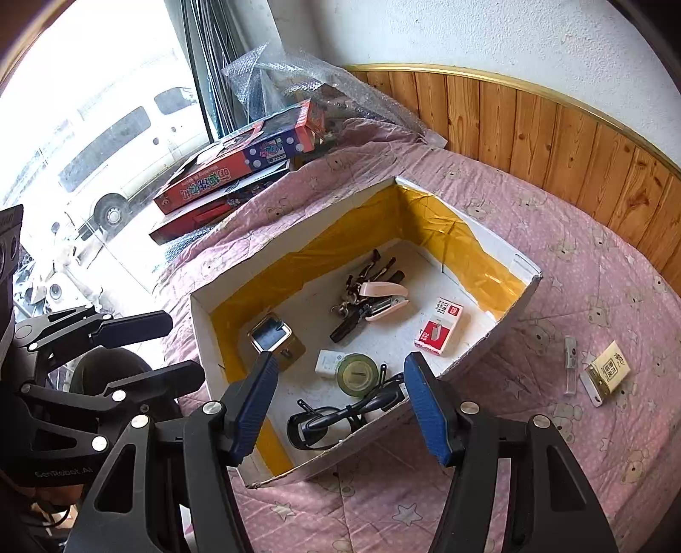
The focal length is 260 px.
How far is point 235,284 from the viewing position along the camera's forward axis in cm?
29.9

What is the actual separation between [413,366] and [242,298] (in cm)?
26.5

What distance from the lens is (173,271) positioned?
51.2cm

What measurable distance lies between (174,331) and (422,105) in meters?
0.777

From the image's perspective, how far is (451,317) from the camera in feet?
0.975

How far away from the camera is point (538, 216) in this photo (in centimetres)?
38.3

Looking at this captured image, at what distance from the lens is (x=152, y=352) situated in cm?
39.6

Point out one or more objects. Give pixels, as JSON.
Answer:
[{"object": "clear narrow tube", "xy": [570, 368]}, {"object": "small cream paper packet", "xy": [611, 368]}]

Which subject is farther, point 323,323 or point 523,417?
point 323,323

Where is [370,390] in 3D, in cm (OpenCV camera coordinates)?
(3.3, 11.4, 27.5)

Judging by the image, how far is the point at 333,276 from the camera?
0.381 metres

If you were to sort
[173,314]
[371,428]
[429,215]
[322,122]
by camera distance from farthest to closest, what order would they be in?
[322,122], [173,314], [429,215], [371,428]

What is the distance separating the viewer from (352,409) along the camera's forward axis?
0.824 feet

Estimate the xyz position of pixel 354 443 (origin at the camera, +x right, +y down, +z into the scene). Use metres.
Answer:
(0.010, 0.114, 0.169)

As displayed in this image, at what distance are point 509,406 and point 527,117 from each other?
53.5 cm

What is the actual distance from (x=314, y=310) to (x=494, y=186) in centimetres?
44.7

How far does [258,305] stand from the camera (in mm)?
341

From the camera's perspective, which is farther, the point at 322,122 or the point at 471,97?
the point at 322,122
